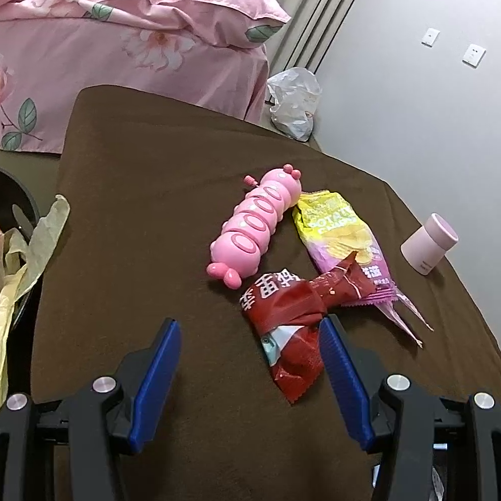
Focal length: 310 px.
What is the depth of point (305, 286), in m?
0.172
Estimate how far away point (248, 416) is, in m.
0.135
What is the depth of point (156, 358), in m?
0.091
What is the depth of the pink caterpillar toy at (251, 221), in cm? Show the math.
True size ≈ 3.2 cm
Edges: (233, 211), (273, 234)
Size in the image = √((273 - 233)² + (234 - 211)²) = 46 px
Distance from the camera = focal length × true size / size in the image = 310 × 3.2 / 46 = 21.6 cm
